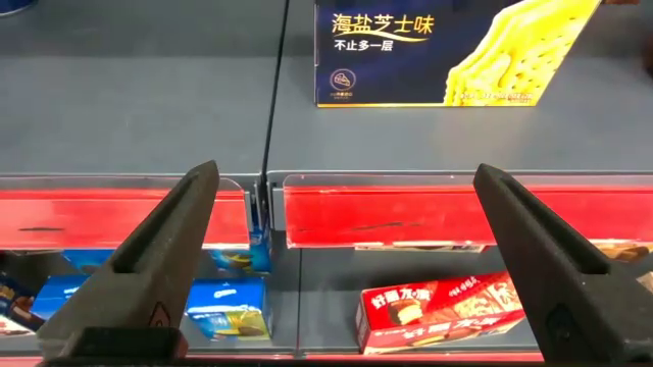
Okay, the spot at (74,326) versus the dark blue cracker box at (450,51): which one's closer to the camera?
The spot at (74,326)
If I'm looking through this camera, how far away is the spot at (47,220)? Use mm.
Roughly 205 mm
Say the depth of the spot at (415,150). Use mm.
Roughly 221 mm
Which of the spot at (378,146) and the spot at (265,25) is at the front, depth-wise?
The spot at (378,146)
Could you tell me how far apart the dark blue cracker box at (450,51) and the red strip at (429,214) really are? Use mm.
Roughly 107 mm
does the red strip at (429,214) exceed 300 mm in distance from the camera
Nope
